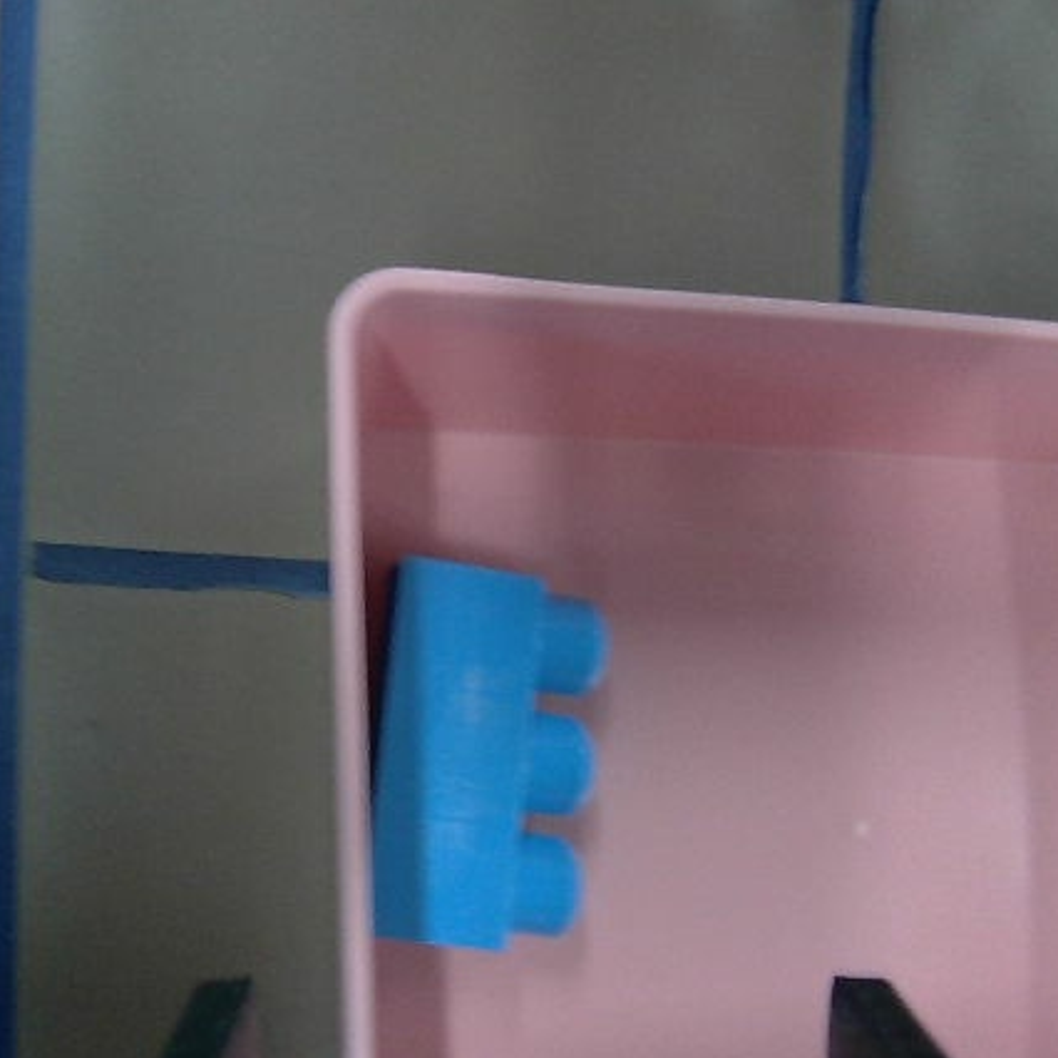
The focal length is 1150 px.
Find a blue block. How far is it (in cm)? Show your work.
Pixel: (473, 763)
Edges: (464, 944), (506, 571)
Apparent span = sqrt((506 - 464)^2 + (944 - 571)^2) = 375 px
Actual span: about 9.3 cm
Distance from the camera = focal length * actual span / apparent span = 1150 * 9.3 / 375 = 28.5 cm
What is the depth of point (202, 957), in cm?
30.7
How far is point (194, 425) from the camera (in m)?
0.311
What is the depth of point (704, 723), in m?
0.335
